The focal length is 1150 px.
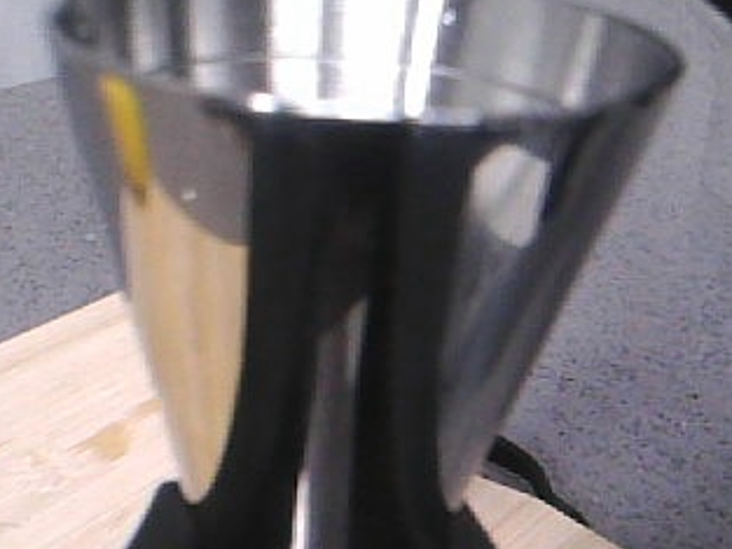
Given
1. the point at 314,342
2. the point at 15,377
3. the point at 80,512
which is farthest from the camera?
the point at 15,377

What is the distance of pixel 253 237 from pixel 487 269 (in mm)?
15

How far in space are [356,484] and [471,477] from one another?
1.2cm

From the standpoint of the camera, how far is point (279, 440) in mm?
81

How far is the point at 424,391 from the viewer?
7.9 centimetres

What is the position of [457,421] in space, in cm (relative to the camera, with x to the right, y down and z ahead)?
(0.6, 1.0, 8.2)

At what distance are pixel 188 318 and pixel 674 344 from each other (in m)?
0.414

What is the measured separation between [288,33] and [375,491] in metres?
0.047

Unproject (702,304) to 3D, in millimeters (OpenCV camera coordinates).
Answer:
(142, 13, 497)

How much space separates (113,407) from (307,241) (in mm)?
318

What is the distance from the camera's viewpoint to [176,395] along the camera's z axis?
8.5cm

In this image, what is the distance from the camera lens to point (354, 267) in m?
0.071

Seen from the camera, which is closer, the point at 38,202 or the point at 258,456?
the point at 258,456

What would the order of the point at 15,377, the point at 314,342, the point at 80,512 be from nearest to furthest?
the point at 314,342 → the point at 80,512 → the point at 15,377

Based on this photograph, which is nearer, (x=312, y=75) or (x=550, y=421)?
(x=312, y=75)

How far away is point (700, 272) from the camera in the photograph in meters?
0.521

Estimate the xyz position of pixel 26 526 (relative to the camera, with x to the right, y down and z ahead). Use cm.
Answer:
(-9.6, 7.2, 32.6)

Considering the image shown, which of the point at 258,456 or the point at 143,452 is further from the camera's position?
the point at 143,452

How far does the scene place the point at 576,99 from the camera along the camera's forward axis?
98 mm

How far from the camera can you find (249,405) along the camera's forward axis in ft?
0.261

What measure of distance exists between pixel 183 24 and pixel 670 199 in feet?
1.673

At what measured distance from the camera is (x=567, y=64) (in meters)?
0.100

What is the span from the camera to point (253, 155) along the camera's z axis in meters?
0.068
